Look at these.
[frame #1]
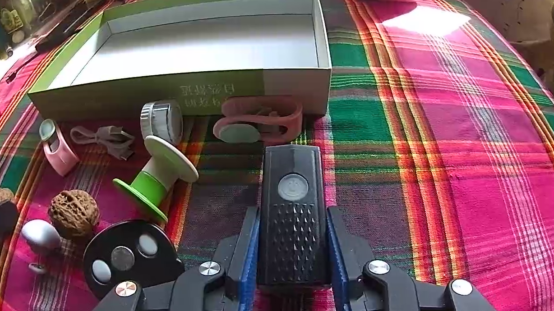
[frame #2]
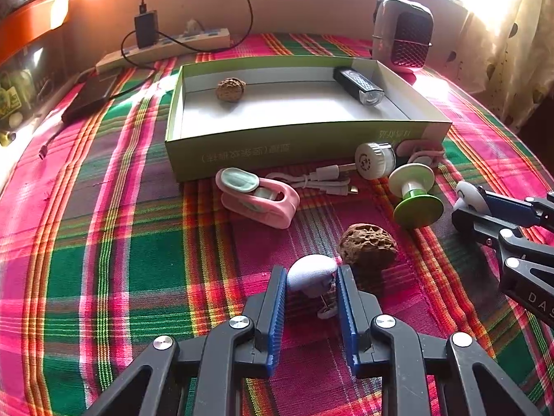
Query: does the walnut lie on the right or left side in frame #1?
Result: left
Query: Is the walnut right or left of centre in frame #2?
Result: right
